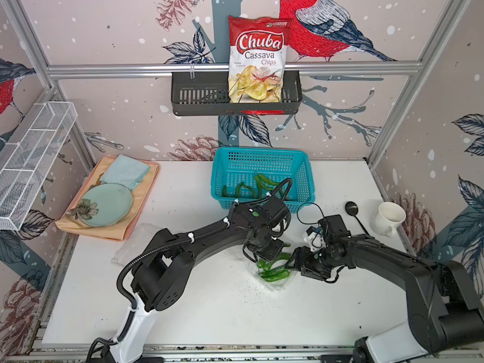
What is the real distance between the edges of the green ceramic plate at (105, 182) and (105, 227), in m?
0.192
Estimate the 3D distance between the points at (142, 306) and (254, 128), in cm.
81.6
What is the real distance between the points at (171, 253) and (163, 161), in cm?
74.6
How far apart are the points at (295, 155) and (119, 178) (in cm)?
68.8
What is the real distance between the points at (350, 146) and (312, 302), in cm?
67.4
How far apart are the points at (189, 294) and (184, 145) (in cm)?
59.8
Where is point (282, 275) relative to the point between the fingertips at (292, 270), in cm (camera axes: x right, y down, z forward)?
-3.4, 1.2, -1.8
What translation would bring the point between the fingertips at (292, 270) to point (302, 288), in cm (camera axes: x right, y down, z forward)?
2.7, 5.2, -1.2
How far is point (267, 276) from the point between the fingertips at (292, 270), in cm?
8.2
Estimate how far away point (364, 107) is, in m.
1.083
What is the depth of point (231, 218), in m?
0.638
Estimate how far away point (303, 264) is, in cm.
80.1
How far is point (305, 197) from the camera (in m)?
1.025
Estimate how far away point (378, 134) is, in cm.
116.5
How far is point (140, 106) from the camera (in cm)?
107.8
